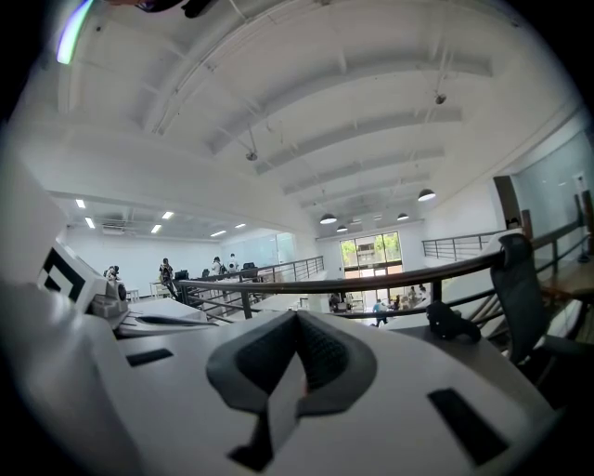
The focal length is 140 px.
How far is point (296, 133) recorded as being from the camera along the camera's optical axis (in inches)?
106.68

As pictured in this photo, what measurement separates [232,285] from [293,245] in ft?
14.77

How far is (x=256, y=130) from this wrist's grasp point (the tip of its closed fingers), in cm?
337.2

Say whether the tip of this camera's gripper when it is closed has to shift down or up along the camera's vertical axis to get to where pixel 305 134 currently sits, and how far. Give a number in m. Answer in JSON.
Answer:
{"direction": "up", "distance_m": 2.512}

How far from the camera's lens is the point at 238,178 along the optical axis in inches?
127.79

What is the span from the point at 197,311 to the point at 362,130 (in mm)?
4335

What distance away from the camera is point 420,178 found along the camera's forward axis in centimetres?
407.6

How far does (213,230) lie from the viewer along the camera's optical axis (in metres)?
6.04

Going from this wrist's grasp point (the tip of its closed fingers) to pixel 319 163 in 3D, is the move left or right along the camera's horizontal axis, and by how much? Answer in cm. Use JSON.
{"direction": "right", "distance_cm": 66.6}

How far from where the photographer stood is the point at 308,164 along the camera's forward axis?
12.584 ft

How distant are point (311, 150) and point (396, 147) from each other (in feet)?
8.28

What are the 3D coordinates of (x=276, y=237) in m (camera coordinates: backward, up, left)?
(-5.863, 0.154, 0.909)

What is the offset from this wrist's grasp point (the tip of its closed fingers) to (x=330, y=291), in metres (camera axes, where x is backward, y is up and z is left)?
(-0.729, -0.259, -0.213)

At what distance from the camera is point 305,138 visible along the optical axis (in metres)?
2.90

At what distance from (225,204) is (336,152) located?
124.36 inches

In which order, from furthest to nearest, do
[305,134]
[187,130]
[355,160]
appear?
[355,160] > [305,134] > [187,130]

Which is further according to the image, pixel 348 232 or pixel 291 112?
pixel 348 232

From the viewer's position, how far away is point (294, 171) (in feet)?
13.48

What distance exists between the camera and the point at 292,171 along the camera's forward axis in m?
4.07

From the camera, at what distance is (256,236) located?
19.807 ft

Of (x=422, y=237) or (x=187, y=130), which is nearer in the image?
(x=187, y=130)

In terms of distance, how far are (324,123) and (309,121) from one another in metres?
0.34

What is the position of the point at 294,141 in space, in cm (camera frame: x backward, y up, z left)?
(-297.4, 239.3, 7.2)

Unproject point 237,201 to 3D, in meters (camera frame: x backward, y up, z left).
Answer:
(-3.184, 0.967, 1.467)

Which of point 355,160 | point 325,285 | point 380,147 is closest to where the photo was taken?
point 325,285

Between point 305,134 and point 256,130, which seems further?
point 305,134

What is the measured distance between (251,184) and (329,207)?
405.9 centimetres
